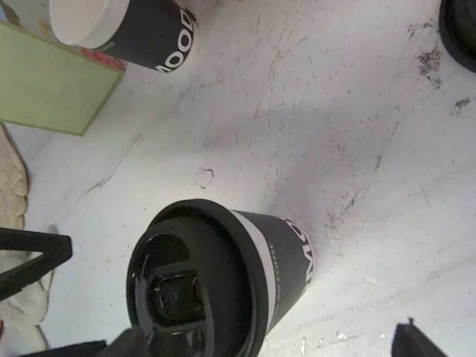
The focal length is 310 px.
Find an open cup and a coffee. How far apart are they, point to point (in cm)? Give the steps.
Open cup: at (118, 11), depth ~ 23.6 cm
Coffee: at (212, 280), depth ~ 13.5 cm
Difference across the image ~ 18.3 cm
Depth difference = 23.6 - 13.5 = 10.1 cm
Total distance = sqrt(difference across the image**2 + depth difference**2) = sqrt(18.3**2 + 10.1**2) = 20.9 cm
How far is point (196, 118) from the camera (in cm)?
32.1
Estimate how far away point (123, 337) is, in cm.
8.6
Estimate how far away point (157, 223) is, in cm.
16.1
